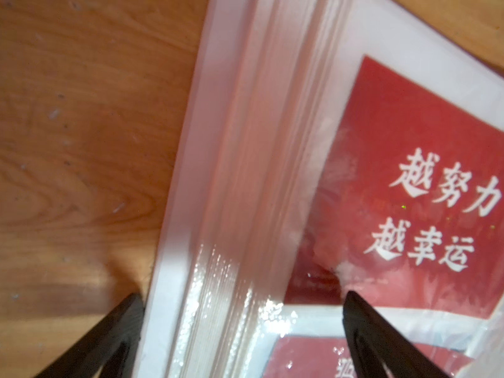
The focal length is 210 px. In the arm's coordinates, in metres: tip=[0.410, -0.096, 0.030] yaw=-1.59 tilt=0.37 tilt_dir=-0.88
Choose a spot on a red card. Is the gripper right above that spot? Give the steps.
Red card: pixel (422, 229)
Where the gripper would land: (239, 303)
Offset right in the image ≈ 0.094 m
Offset up in the image ≈ 0.026 m
Image right, in the arm's axes = (cos(yaw), sin(yaw)) = (cos(-1.59), sin(-1.59)) = (-0.019, -1.000)
Image up, in the arm's axes = (-sin(yaw), cos(yaw)) = (1.000, -0.019)
Move = offset right × image right + offset up × image up = 0.094 × (-0.019, -1.000) + 0.026 × (1.000, -0.019) = (0.024, -0.094) m
Goal = tip + move = (0.410, -0.096) + (0.024, -0.094) = (0.434, -0.190) m
Distance to move = √(0.024² + (-0.094)²) = 0.097 m
Lined up (within 0.02 m)? 0.097 ≥ 0.02, so no
